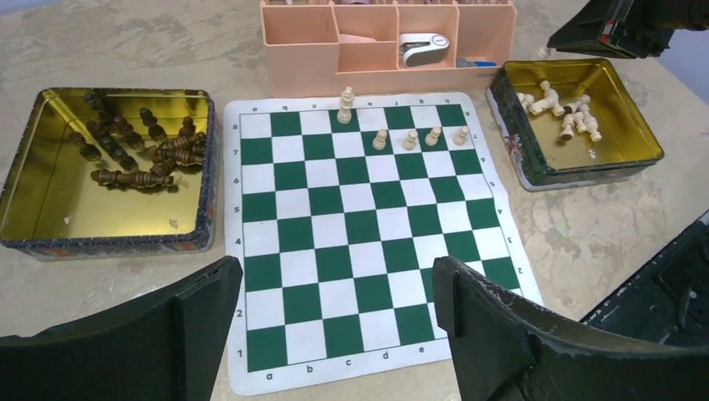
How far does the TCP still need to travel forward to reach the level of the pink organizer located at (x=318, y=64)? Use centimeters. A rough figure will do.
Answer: 33 centimetres
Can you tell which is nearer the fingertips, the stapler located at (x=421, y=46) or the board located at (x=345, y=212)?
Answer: the board
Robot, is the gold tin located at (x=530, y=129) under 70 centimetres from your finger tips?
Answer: yes
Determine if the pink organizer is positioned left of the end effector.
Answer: yes
